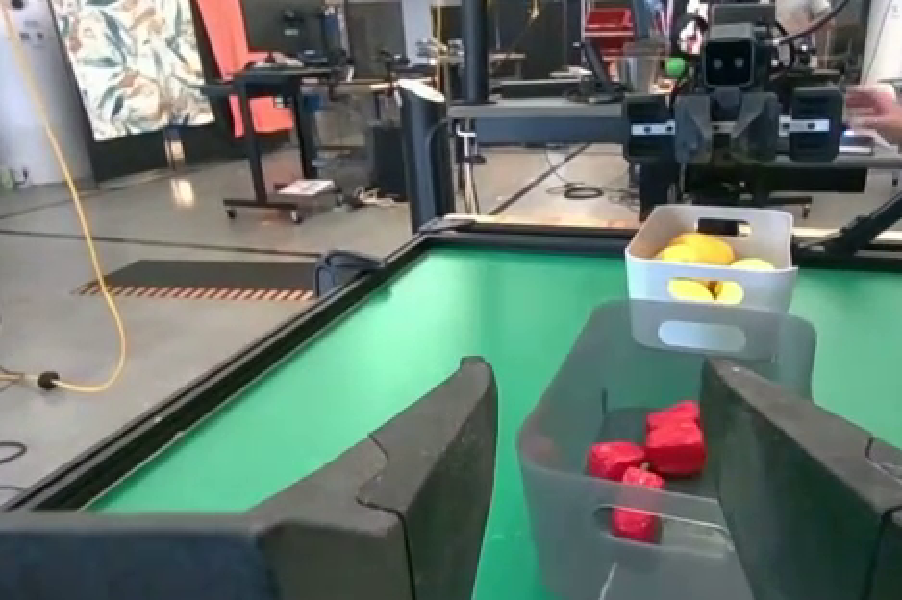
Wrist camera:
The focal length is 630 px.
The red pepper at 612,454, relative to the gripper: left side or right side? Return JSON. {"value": "right"}
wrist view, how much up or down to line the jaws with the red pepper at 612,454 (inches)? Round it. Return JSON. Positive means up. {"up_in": -6}
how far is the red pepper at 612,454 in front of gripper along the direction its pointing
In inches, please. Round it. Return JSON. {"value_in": 8}
